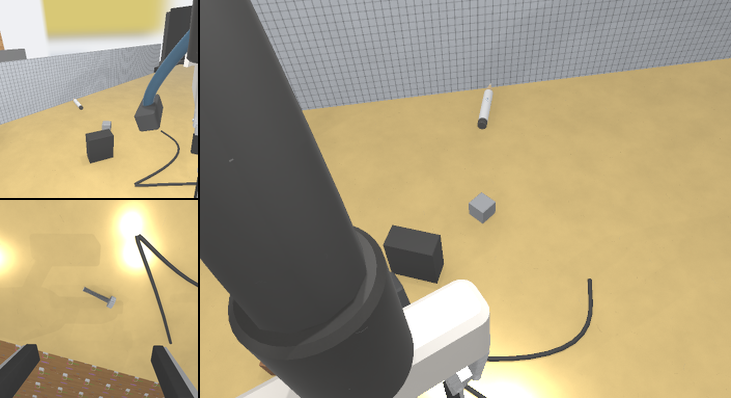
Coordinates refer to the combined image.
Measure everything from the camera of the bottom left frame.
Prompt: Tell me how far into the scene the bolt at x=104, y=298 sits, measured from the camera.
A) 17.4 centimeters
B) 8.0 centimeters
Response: A) 17.4 centimeters

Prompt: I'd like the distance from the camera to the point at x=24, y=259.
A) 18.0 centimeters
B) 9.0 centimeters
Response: A) 18.0 centimeters

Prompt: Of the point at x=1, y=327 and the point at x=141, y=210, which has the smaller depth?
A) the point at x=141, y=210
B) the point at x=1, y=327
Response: A) the point at x=141, y=210

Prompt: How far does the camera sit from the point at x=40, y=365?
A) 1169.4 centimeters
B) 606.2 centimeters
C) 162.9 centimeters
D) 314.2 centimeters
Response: C) 162.9 centimeters

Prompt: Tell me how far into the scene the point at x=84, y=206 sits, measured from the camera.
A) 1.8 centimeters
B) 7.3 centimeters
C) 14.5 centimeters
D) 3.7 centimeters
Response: C) 14.5 centimeters

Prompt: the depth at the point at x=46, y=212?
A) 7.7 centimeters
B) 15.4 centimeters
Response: B) 15.4 centimeters

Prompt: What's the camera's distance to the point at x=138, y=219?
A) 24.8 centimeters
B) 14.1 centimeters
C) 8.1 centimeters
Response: B) 14.1 centimeters

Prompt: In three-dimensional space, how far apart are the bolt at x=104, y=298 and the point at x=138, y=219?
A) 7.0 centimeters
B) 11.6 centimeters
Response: B) 11.6 centimeters

